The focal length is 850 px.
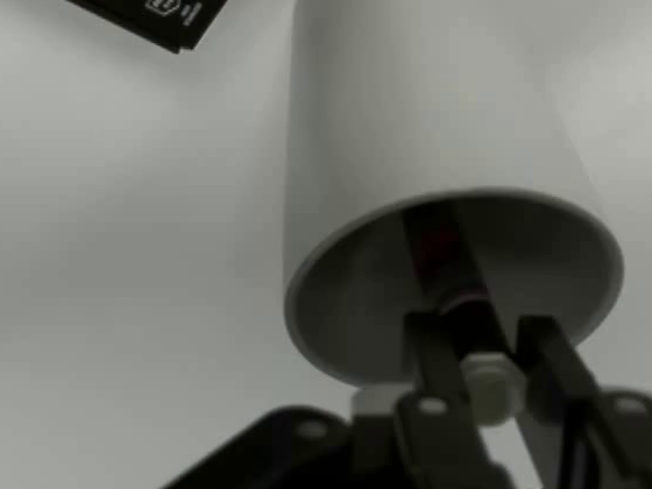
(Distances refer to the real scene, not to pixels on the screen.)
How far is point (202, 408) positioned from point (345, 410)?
3.23 inches

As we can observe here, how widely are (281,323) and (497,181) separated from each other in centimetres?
26.6

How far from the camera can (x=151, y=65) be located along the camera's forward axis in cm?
30.7

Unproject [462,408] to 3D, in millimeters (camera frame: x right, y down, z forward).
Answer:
(21, 25, 127)

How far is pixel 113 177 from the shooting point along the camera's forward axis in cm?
34.5

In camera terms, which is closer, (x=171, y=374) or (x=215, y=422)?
(x=171, y=374)

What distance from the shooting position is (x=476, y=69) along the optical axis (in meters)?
0.20

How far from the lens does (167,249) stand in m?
0.38

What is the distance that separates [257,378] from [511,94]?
0.30 m

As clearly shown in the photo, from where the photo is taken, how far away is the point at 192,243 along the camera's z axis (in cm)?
37.8

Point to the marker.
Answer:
(458, 290)

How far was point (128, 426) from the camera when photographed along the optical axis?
491 millimetres

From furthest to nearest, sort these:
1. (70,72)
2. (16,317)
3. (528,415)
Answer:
(16,317), (70,72), (528,415)

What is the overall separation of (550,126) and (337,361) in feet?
0.25

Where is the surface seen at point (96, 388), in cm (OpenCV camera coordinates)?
(-12.4, 7.8, 45.8)

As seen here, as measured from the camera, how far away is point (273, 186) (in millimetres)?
355

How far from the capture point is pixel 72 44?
299 mm

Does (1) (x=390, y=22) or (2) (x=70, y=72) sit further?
(2) (x=70, y=72)
